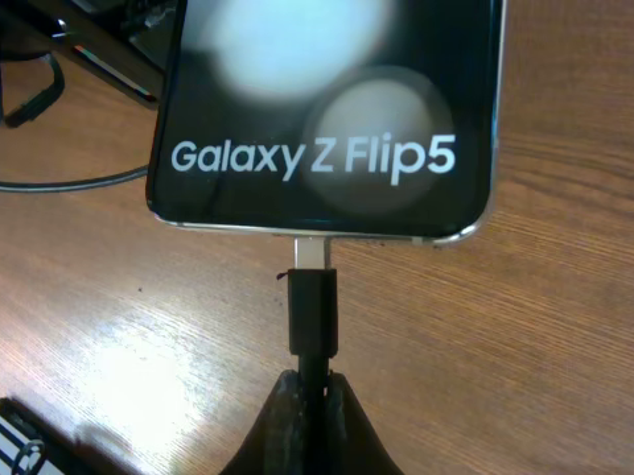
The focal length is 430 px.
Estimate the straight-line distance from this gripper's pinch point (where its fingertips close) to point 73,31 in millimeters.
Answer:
118

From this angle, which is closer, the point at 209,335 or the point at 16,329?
the point at 209,335

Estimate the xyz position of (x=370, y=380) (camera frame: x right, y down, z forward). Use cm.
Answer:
(3.7, 9.8, 29.2)

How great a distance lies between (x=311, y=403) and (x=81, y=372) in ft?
1.314

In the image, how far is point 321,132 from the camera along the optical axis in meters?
0.085

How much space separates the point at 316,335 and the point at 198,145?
4.8cm

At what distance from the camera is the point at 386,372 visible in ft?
0.949

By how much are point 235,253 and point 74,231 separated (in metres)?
0.201

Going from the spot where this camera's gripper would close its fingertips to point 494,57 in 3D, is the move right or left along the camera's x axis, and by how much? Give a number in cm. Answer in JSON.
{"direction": "right", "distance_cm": 3.2}

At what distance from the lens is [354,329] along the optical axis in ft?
0.994

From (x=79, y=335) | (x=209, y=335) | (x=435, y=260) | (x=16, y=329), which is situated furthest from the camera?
(x=16, y=329)

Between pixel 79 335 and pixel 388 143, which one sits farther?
pixel 79 335

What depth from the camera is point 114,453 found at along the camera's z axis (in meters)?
0.374

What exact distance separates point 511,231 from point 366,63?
22.2 centimetres

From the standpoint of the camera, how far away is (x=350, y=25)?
0.086 meters

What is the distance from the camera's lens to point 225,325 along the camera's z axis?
34.7 centimetres

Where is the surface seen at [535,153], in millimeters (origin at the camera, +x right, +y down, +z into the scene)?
(140, -54, 273)

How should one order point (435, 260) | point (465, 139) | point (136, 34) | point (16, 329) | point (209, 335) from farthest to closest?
point (16, 329), point (209, 335), point (435, 260), point (136, 34), point (465, 139)

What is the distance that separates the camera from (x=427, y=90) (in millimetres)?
79

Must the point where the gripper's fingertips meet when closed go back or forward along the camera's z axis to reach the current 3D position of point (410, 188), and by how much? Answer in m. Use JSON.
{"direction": "back", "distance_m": 0.017}

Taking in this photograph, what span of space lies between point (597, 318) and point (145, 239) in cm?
35.7

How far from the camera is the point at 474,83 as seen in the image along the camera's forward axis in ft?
0.252

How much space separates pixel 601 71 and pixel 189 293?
340 millimetres

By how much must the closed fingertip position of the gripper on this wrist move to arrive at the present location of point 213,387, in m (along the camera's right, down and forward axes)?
(-0.083, 0.085, 0.247)

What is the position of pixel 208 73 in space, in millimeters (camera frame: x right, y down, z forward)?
(-24, -36, 94)

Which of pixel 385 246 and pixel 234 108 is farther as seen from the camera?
pixel 385 246

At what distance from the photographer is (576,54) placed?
27.2 centimetres
